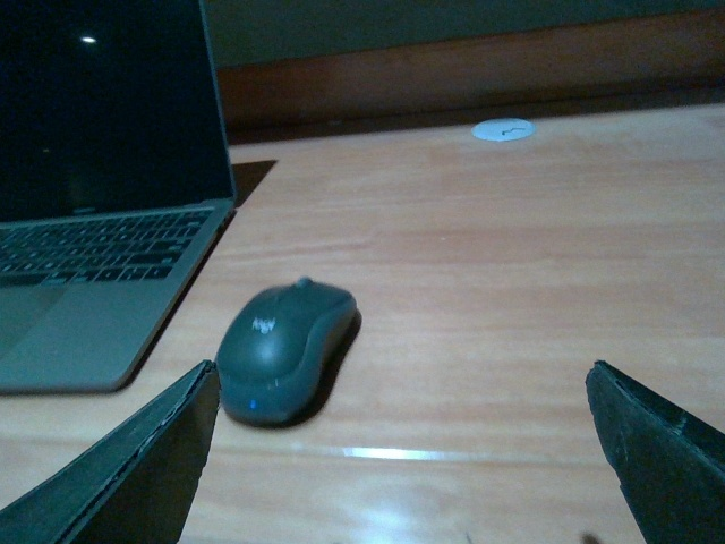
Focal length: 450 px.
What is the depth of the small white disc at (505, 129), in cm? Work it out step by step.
Real size ≈ 7.0 cm
Edge pixels: (471, 129), (535, 129)
Size in pixels = 535 - 471 = 64 px
Depth = focal length × real size / size in pixels = 450 × 7.0 / 64 = 49.2 cm
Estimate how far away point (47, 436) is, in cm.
23.7
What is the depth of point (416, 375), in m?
0.239
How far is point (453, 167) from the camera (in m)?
0.453
